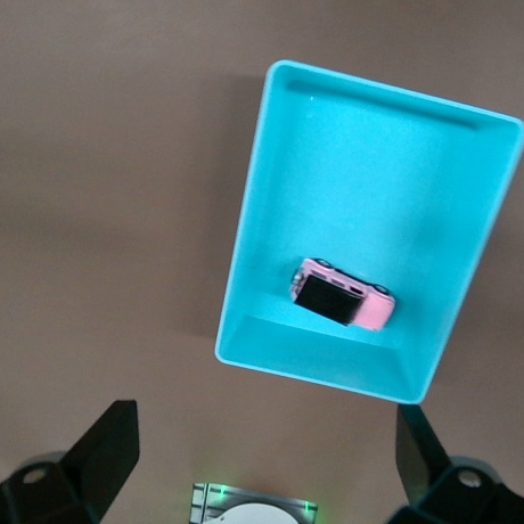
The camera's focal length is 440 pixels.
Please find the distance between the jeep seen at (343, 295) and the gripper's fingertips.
34.4 cm

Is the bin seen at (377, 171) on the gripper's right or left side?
right

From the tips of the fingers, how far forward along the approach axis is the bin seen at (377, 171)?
35.9 cm

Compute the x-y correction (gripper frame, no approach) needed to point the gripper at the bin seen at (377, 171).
10.4 cm right, 11.2 cm up

